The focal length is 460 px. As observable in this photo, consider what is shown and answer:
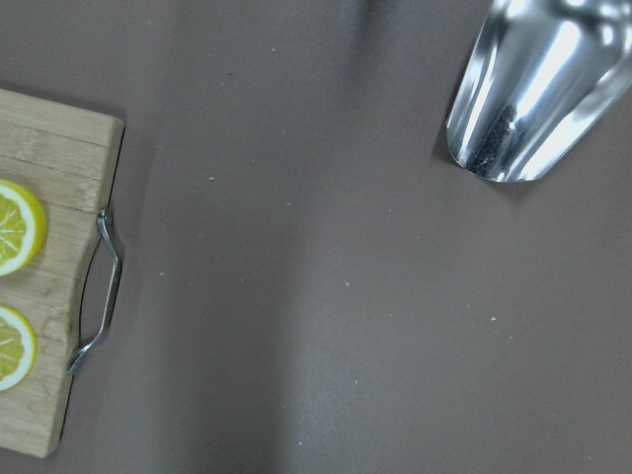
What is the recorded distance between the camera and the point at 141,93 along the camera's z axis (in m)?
0.31

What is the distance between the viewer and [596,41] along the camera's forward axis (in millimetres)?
270

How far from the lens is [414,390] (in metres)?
0.32

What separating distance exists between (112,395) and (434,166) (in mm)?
279

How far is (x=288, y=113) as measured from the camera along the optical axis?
310mm

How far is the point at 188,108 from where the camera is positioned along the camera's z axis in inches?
12.30

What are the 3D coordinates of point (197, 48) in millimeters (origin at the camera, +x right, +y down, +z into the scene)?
(-82, -127, 309)

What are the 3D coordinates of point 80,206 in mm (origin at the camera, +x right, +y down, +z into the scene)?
(-156, -19, 301)

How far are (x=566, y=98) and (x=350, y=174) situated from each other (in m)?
0.14

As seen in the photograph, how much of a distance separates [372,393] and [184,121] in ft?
0.76

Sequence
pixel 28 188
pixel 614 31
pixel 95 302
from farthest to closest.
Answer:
pixel 95 302, pixel 28 188, pixel 614 31

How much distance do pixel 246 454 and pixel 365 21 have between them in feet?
1.03

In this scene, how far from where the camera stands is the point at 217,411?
326mm

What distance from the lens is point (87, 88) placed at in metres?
0.31

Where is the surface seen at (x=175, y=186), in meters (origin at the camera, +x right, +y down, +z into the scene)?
(-0.098, -0.034, 0.316)

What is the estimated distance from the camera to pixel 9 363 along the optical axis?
1.002 ft

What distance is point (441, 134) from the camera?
1.011ft

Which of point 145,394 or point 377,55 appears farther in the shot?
point 145,394

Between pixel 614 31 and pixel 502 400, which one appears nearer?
pixel 614 31

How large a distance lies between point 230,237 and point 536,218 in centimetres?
21.0

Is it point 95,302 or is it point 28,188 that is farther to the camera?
point 95,302

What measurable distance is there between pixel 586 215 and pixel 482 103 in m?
0.11

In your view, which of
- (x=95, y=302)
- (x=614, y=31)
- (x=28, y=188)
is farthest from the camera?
(x=95, y=302)
